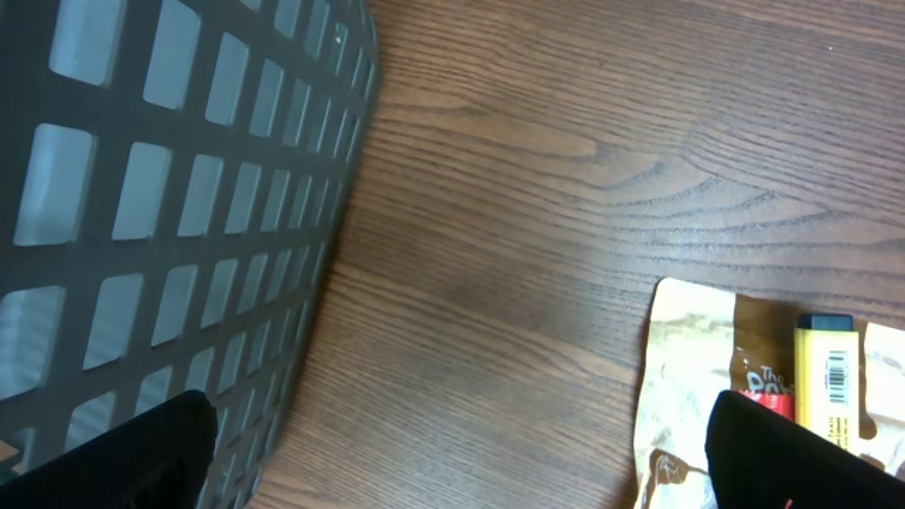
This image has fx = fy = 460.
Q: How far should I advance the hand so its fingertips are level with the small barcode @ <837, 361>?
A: 10.5 centimetres from the fingertips.
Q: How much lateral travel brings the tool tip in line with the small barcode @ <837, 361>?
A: From here, 18.7 centimetres right.
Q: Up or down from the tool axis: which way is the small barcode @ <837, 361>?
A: You'd move down.
